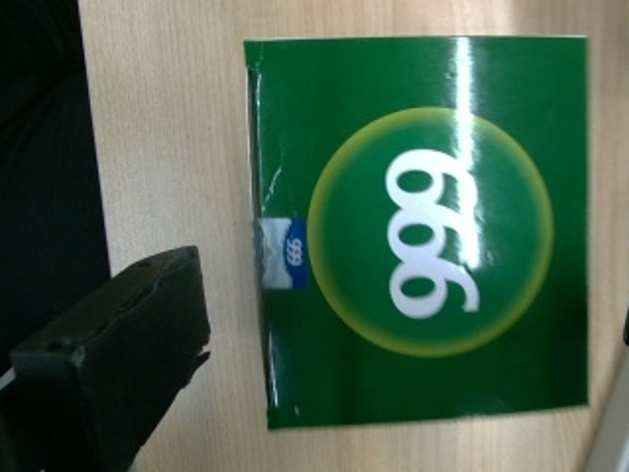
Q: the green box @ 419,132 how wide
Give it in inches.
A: 2.9in
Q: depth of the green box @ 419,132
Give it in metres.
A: 0.091m
